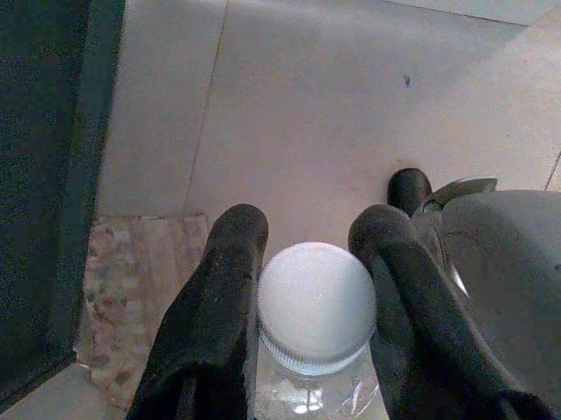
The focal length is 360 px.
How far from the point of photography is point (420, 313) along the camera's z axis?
6.4 centimetres

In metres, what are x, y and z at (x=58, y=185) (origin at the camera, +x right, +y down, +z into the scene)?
(-0.391, -0.042, 0.658)

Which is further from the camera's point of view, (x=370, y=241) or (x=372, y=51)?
(x=372, y=51)

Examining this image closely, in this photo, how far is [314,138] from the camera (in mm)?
620

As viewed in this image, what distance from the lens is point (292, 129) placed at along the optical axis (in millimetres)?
625

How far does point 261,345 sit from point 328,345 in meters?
0.014

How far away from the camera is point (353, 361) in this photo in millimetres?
80

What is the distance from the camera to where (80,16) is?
2.052 ft

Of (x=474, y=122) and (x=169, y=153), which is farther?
(x=169, y=153)

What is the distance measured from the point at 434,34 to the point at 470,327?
62.1 cm

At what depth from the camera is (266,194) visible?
0.645 metres

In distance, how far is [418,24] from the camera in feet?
1.892

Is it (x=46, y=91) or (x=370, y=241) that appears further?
(x=46, y=91)

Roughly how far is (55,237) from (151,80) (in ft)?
1.078

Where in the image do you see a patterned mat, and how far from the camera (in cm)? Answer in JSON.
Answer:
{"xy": [131, 288], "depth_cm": 69.6}

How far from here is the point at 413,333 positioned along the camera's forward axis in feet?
0.212

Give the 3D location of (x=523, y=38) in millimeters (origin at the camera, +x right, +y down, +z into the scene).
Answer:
(354, -251, 565)

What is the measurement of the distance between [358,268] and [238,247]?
27mm

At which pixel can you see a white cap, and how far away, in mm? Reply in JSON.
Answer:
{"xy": [316, 306], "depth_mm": 78}
